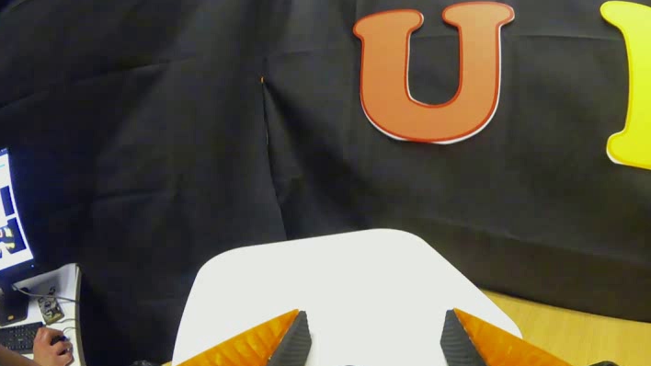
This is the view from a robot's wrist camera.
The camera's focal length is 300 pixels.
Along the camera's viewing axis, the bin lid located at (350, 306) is 6.5 inches out.
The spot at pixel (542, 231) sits 14.0 inches from the camera.
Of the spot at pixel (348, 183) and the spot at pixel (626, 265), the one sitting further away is the spot at pixel (348, 183).
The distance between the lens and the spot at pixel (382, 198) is 22.2 inches.
